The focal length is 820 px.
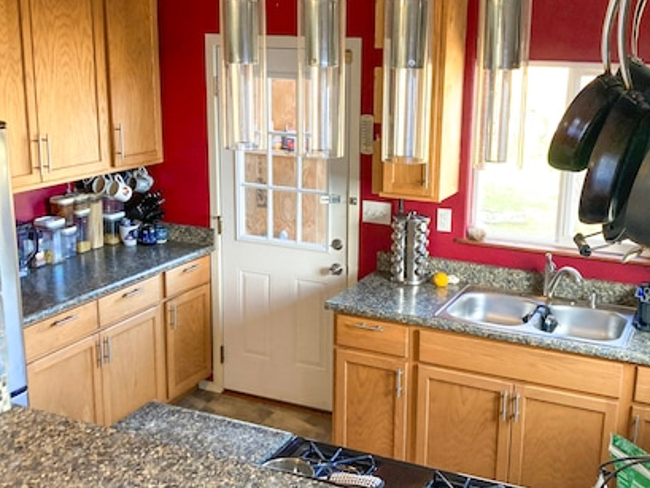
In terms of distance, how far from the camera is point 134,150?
443 cm

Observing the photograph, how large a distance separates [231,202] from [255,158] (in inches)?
11.6

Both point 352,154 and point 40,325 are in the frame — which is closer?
point 40,325

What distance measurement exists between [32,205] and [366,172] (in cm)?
171

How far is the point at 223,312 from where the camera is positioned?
4.72 metres

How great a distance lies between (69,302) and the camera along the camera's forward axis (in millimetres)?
3662

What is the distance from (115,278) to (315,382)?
124cm

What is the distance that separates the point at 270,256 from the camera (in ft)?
14.8

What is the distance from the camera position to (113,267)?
13.7ft

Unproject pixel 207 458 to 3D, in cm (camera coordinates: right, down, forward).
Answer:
(-22, 41, 158)

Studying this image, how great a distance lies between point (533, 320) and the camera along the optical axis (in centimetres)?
362

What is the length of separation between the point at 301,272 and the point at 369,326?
35.7 inches

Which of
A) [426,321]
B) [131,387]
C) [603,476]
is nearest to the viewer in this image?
[603,476]

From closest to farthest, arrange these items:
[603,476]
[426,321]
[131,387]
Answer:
[603,476] < [426,321] < [131,387]

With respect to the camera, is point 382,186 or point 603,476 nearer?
point 603,476

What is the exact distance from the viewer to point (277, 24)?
420 cm

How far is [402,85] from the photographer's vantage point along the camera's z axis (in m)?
1.33

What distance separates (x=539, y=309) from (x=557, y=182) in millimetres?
620

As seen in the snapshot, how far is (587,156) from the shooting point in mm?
1491

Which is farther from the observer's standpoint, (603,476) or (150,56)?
(150,56)

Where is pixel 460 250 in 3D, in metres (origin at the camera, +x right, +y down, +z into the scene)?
(0.67, 0.03, 4.04)

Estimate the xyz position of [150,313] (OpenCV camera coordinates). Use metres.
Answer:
(-0.90, 0.36, 4.27)

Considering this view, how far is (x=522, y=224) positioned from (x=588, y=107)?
8.33 feet
